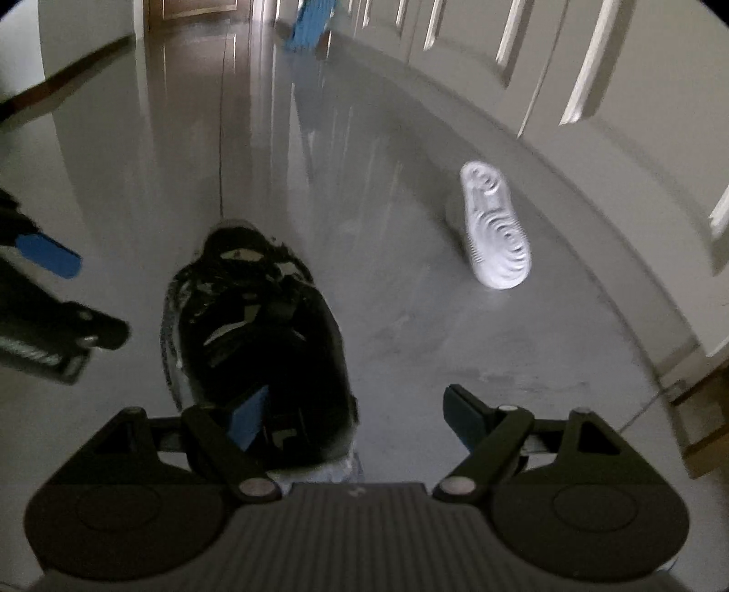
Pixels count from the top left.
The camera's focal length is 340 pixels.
i need the depth for the white shoe located at (496,228)
(Unit: millimetres) Just the number. Answer: 315
Compare pixel (183,339) with pixel (570,247): which one is closer to the camera? Answer: pixel (183,339)
Tell me the distance between the camera and pixel (298,153). (Unit: millimetres) Just the number. Answer: 439
Is pixel (493,190) or is pixel (501,100) the farther one from the camera? Answer: pixel (501,100)
